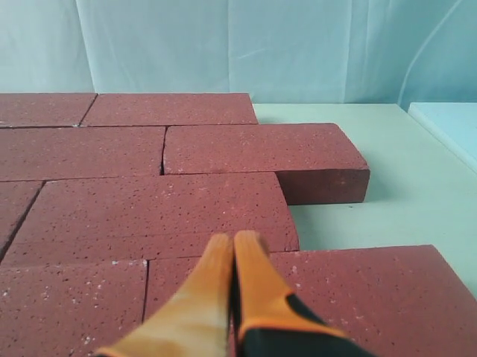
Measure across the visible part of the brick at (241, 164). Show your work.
Real size ≈ 23.1 cm
Endpoints: (164, 166), (366, 162)
Size in pixels = √((366 − 164)² + (166 − 162)²) = 202 px
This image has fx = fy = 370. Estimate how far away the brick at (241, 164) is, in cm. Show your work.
Depth = focal length × real size ÷ size in pixels = 370 × 23.1 ÷ 202 = 42.3 cm
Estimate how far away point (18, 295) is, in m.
0.258
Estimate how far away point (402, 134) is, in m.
0.604
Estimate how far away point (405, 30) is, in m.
0.659
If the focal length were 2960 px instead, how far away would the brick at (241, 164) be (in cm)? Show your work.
Depth = focal length × real size ÷ size in pixels = 2960 × 23.1 ÷ 202 = 338.5 cm
